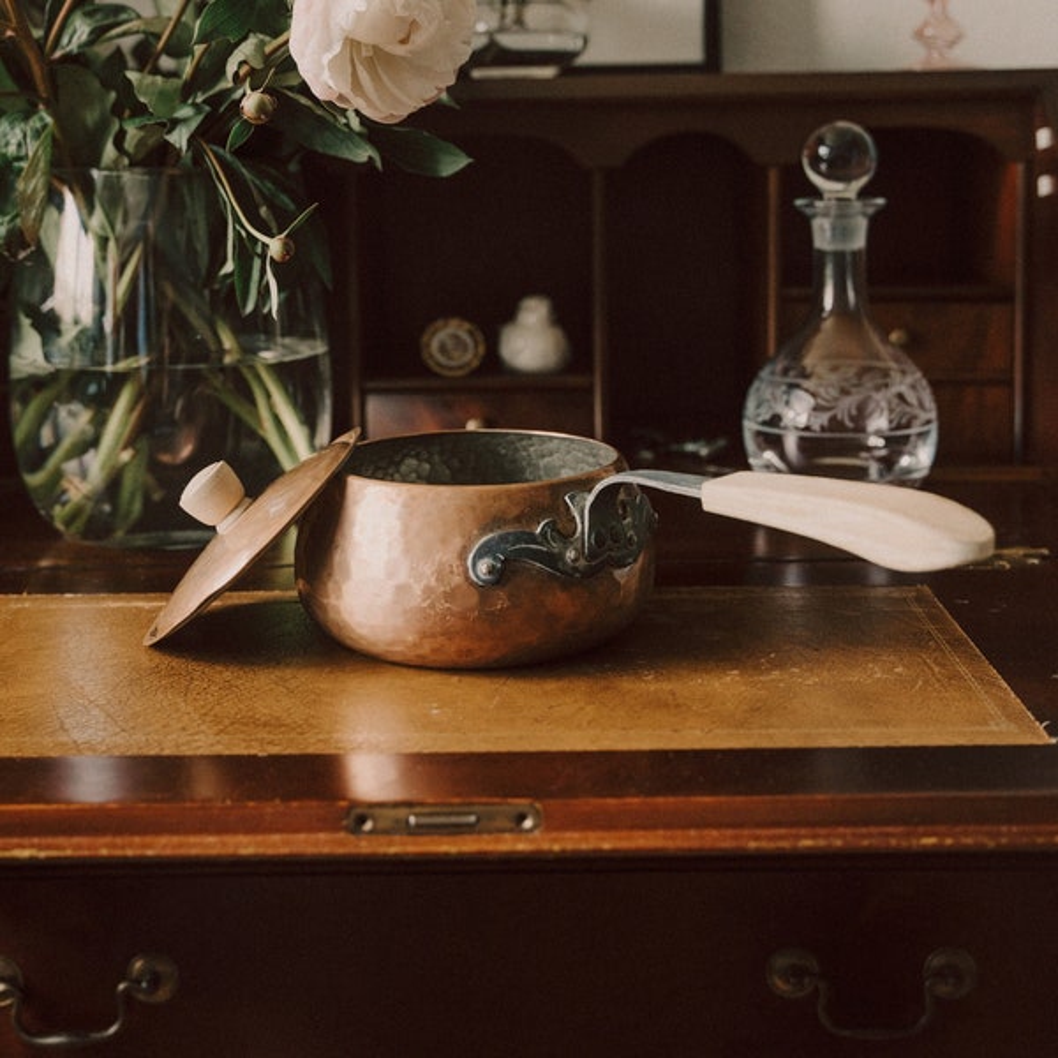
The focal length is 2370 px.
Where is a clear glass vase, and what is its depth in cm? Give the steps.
Position in the image: (152, 360)
Opposite edges: (134, 170), (170, 543)
Span in pixels = sqrt((170 - 134)**2 + (543 - 170)**2) = 375 px
Actual span ~ 23.1 cm
Depth = focal length * actual span / span in pixels = 2370 * 23.1 / 375 = 146.0 cm
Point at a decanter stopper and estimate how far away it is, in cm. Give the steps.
Position in the image: (840, 159)
Opposite edges: (826, 198), (854, 124)
Span in pixels = sqrt((854 - 826)**2 + (198 - 124)**2) = 79 px
Actual span ~ 5.4 cm
Depth = focal length * actual span / span in pixels = 2370 * 5.4 / 79 = 162.0 cm
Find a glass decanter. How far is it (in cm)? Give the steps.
Position in the image: (841, 348)
Opposite edges: (838, 122), (841, 475)
Span in pixels = sqrt((841 - 838)**2 + (475 - 122)**2) = 353 px
Actual span ~ 23.9 cm
Depth = focal length * actual span / span in pixels = 2370 * 23.9 / 353 = 160.5 cm
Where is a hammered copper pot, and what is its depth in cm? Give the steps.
Position in the image: (512, 536)
Opposite edges: (187, 572), (984, 522)
Span in pixels = sqrt((984 - 187)**2 + (572 - 522)**2) = 799 px
Actual span ~ 41.7 cm
Depth = focal length * actual span / span in pixels = 2370 * 41.7 / 799 = 123.7 cm
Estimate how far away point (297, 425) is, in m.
1.49
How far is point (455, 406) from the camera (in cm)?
176.7
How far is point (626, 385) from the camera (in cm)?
195.2
